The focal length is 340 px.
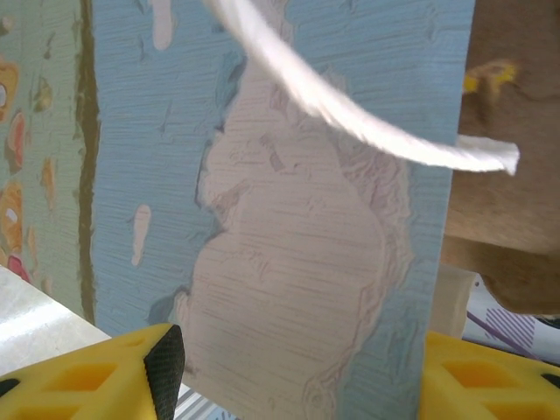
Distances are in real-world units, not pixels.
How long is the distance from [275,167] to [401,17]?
0.04 meters

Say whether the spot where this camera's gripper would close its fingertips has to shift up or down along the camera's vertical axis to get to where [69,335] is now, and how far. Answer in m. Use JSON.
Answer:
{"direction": "down", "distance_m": 0.063}

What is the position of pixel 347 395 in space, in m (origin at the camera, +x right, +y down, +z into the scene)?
(0.016, 0.040, 0.073)

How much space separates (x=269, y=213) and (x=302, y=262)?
15 millimetres

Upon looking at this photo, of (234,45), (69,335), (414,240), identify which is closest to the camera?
(414,240)

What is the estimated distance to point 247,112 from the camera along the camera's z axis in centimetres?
9.0

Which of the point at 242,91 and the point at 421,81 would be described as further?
the point at 242,91

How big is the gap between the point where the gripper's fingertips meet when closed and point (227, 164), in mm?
50

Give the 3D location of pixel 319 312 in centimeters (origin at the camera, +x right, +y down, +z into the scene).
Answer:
(1.0, 2.3, 7.7)

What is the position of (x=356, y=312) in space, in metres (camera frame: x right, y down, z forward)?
(0.017, 0.021, 0.072)

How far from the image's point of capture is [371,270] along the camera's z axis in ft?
0.23

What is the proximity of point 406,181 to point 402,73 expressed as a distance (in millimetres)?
22

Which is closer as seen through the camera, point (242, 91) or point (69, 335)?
point (242, 91)

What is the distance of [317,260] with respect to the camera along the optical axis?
77 mm

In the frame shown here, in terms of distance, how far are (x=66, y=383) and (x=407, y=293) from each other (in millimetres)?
69

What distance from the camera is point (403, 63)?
6.9cm

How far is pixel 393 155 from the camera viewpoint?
0.231ft

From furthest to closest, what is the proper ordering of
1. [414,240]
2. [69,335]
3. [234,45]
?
[69,335], [234,45], [414,240]

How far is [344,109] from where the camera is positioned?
0.246 feet

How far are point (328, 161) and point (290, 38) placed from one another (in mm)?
32

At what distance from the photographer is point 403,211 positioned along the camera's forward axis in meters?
0.07

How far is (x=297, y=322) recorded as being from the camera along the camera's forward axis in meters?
0.08

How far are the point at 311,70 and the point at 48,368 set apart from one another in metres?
0.08

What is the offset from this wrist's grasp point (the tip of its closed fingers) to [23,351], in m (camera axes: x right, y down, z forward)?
(-0.180, 0.065, 0.149)

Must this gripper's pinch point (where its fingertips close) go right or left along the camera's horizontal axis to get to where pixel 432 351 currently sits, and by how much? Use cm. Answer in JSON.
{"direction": "right", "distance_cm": 3.2}

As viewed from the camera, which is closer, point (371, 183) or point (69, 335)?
point (371, 183)

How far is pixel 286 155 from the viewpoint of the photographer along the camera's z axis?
8.4 centimetres
